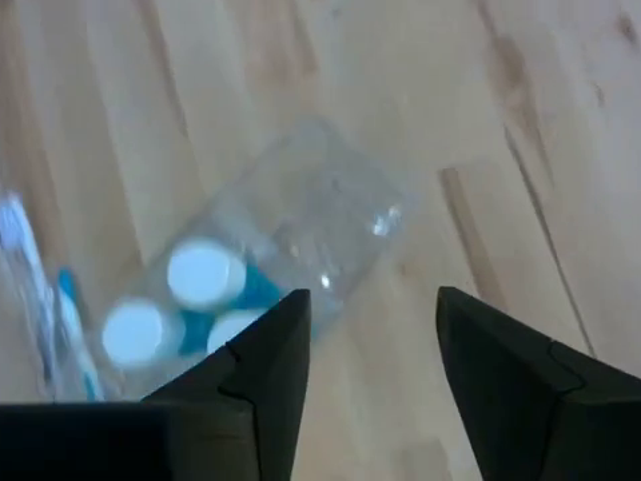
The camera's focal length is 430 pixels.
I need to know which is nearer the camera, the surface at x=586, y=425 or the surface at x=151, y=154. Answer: the surface at x=586, y=425
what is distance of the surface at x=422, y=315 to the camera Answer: 0.232 m
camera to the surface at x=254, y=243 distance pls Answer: 0.250 m
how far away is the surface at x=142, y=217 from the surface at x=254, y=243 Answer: 0.071 m
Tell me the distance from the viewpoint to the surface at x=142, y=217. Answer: 0.262 m
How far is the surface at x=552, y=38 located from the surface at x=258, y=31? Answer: 0.173 m
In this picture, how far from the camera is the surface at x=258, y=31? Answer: 0.267 m
